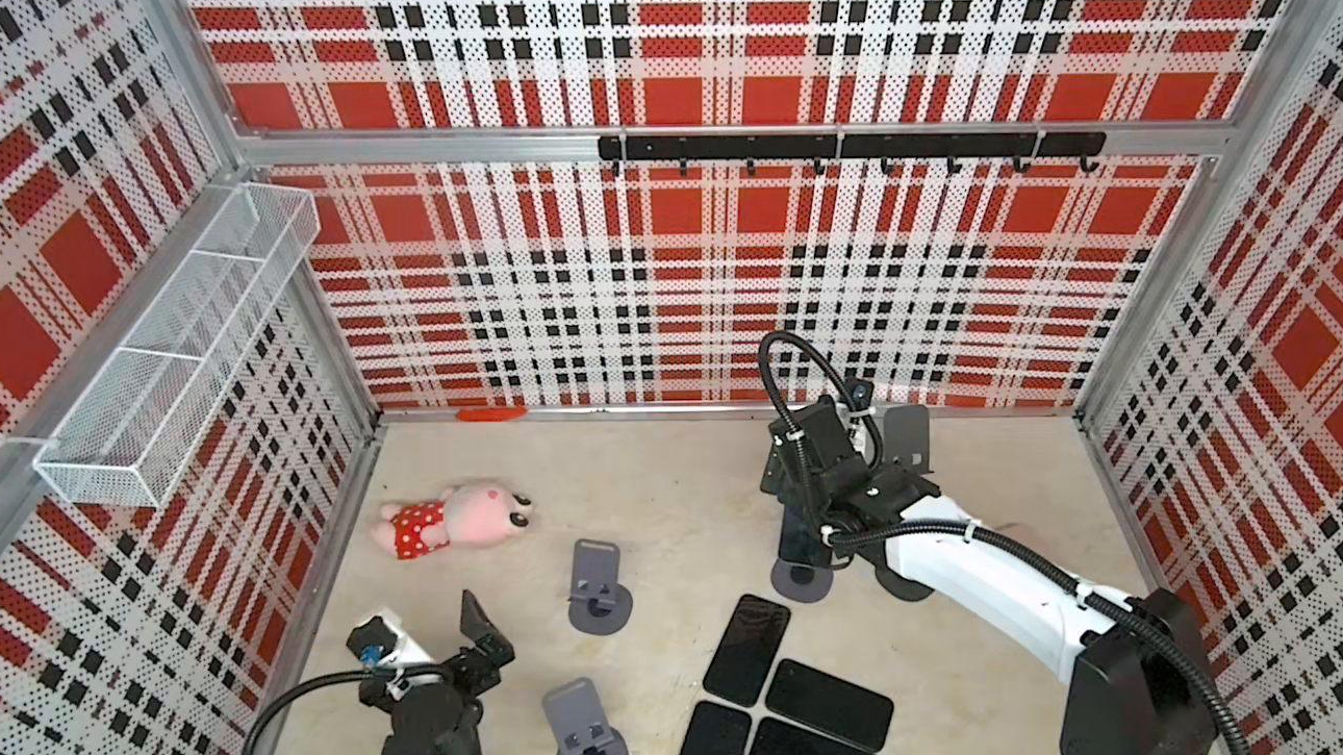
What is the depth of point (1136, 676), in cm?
47.2
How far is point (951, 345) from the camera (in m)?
1.204
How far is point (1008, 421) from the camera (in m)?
1.244
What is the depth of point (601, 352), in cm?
121.1
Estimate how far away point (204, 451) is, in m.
0.874
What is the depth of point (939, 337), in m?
1.192
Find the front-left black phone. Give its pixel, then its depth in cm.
(712, 745), 88.4 cm
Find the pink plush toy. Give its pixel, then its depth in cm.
(473, 513), 101.6 cm
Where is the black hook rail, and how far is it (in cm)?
(884, 147), 90.0 cm
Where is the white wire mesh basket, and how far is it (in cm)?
(127, 438), 69.3 cm
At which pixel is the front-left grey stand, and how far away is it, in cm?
(592, 754), 82.3 cm
